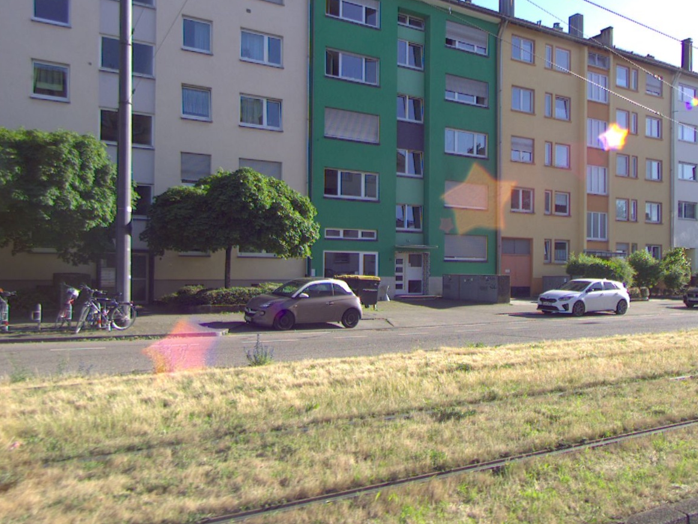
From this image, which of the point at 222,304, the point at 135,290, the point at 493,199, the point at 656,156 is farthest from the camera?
the point at 656,156

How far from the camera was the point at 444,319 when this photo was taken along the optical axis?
66.6 ft

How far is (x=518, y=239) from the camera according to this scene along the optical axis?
35036mm

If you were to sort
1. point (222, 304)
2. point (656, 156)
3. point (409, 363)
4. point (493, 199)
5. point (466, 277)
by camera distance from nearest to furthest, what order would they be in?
point (409, 363), point (222, 304), point (466, 277), point (493, 199), point (656, 156)

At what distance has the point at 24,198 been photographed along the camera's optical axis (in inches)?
649

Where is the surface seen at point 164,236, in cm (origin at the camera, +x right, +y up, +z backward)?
(-658, 88, -2131)

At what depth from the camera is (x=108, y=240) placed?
19.9 m

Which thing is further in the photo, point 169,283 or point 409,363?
point 169,283

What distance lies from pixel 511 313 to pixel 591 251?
18188 millimetres

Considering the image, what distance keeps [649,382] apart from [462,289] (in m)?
22.6

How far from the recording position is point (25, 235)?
18.7 metres

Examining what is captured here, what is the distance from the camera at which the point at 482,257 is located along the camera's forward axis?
1310 inches

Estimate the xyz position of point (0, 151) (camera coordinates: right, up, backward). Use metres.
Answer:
(-9.30, 2.83, -16.02)

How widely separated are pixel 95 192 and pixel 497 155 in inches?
911

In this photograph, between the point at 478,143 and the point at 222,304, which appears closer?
the point at 222,304

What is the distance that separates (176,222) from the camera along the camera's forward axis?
66.3 feet

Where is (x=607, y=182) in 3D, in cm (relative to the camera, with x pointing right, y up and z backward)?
(1680, 497, -3811)

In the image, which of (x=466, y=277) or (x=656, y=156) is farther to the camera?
(x=656, y=156)

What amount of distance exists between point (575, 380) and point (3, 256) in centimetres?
2155

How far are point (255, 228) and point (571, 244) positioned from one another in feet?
77.7

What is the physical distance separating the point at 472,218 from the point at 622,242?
13.4 metres

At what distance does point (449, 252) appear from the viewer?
1275 inches

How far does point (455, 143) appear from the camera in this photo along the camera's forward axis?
3543 cm
